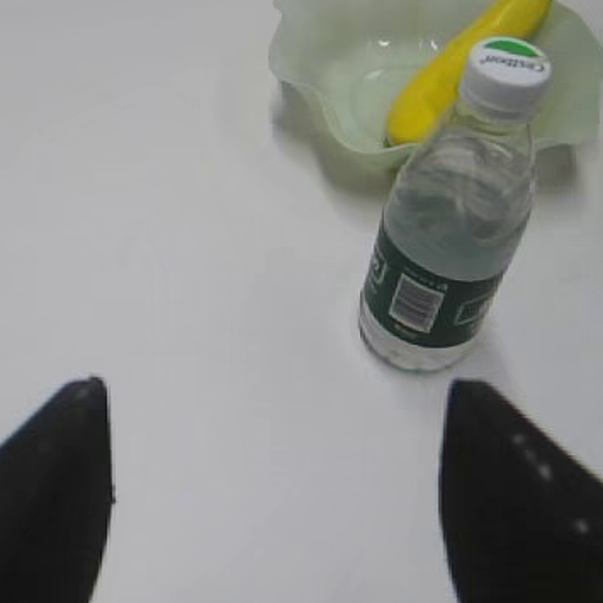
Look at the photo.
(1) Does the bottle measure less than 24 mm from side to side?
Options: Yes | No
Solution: No
